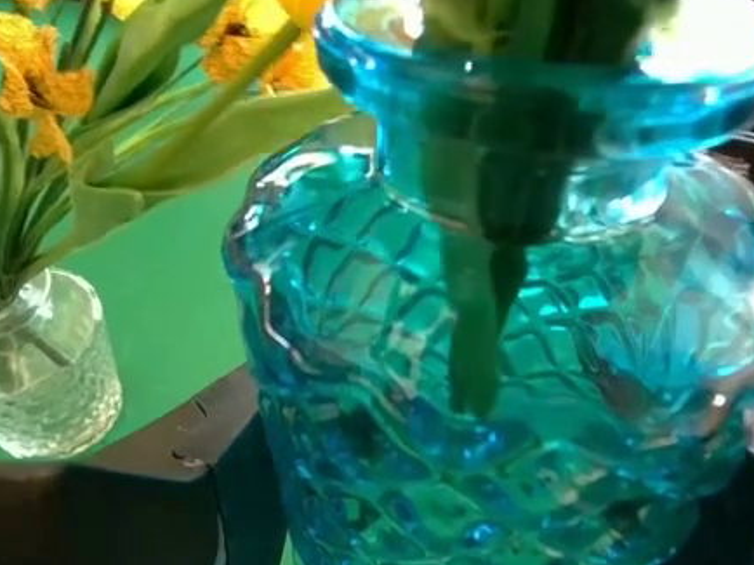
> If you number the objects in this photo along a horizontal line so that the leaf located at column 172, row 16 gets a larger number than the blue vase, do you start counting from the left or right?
right
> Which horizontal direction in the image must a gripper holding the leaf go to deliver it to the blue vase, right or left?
right
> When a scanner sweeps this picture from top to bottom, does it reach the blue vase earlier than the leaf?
no
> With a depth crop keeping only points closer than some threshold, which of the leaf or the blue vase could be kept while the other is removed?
the blue vase
